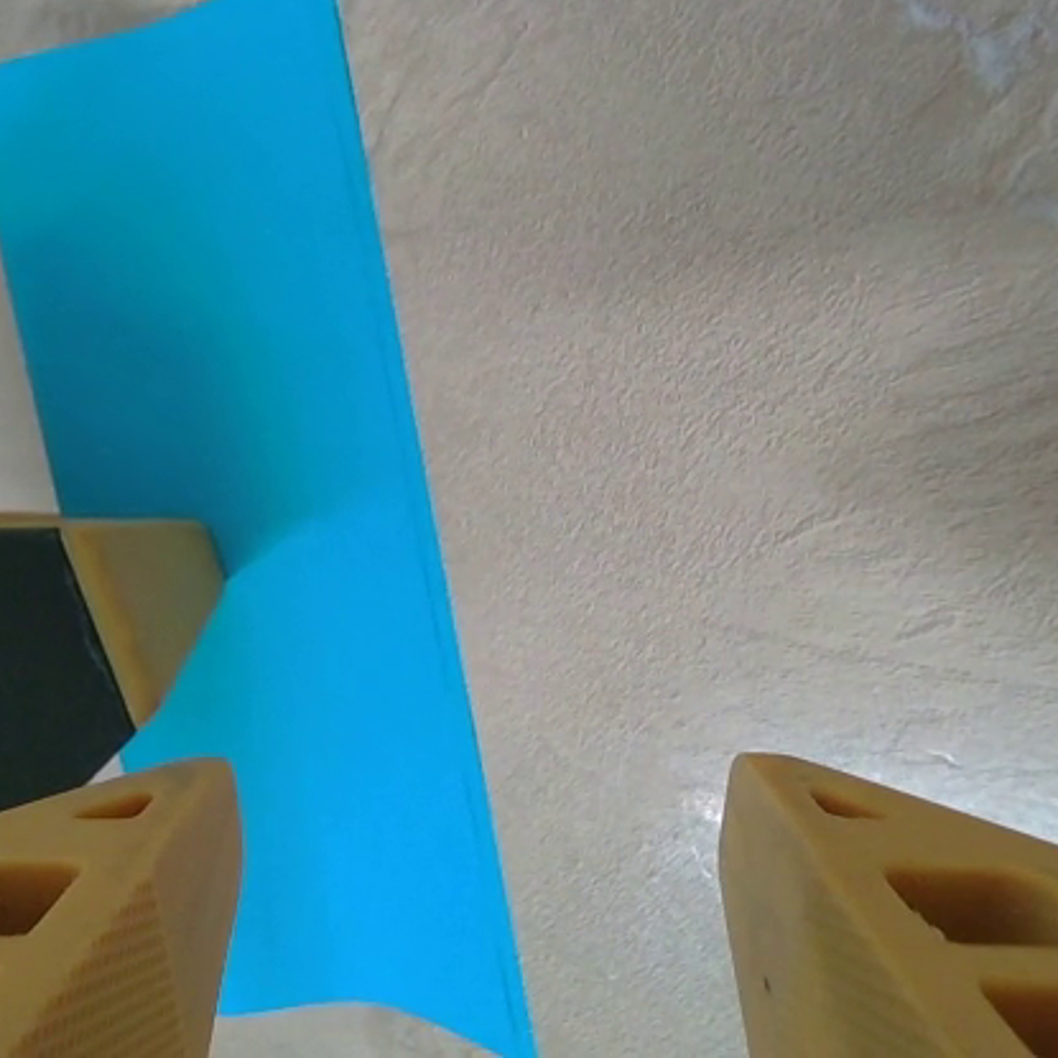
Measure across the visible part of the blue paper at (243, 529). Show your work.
Actual span ≈ 20.2 cm
Opposite edges: (146, 29), (335, 1000)
Span in the image = √((335 − 146)² + (1000 − 29)²) = 989 px
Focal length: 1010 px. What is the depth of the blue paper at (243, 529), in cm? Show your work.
Distance from the camera = focal length × actual span ÷ span in the image = 1010 × 20.2 ÷ 989 = 20.6 cm
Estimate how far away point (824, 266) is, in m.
0.114
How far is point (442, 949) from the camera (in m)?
0.190
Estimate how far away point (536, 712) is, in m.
0.160
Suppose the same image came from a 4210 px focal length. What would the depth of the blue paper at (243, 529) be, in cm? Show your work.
Distance from the camera = focal length × actual span ÷ span in the image = 4210 × 20.2 ÷ 989 = 86.0 cm
